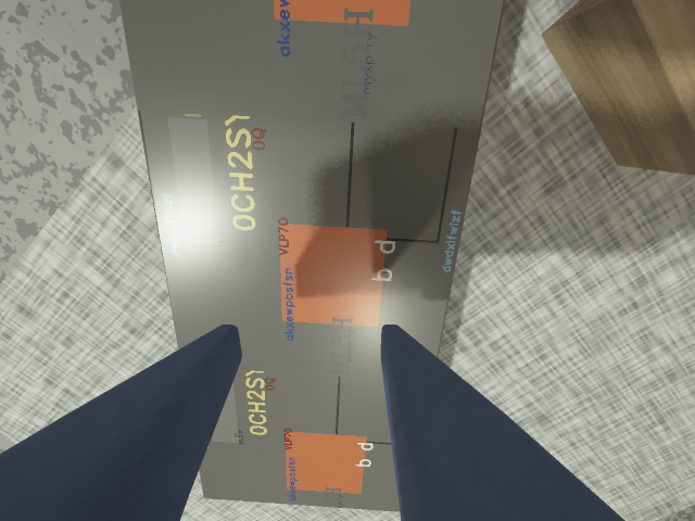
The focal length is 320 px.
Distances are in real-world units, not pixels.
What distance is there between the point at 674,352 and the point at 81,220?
0.26 metres

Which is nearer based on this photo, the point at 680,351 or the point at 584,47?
the point at 584,47

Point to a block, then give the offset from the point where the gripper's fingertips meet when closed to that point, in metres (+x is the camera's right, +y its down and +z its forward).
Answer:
(633,77), offset (0.084, -0.069, -0.005)

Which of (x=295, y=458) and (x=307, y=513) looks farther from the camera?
(x=307, y=513)

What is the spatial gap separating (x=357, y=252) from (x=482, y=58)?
6.2 cm

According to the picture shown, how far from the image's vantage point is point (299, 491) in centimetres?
14.8

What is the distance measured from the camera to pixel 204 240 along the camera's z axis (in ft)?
0.34

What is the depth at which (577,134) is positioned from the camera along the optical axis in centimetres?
11.2

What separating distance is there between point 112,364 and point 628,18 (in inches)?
8.73

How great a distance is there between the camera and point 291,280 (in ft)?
0.36

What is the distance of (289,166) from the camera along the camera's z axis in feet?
0.31

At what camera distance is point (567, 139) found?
0.11 m

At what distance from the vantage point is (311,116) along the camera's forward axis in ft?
0.30

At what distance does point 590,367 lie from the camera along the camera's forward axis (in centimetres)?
14.8

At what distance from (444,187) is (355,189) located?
0.03 m

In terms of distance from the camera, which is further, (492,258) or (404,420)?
(492,258)

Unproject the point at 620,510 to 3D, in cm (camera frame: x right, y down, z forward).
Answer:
(15.4, 14.1, 18.3)

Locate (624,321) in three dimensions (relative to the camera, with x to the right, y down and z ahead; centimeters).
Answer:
(11.9, 2.6, 13.9)

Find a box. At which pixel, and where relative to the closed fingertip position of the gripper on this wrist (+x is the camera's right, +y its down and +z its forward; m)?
[310, 213], offset (-0.002, -0.037, 0.012)
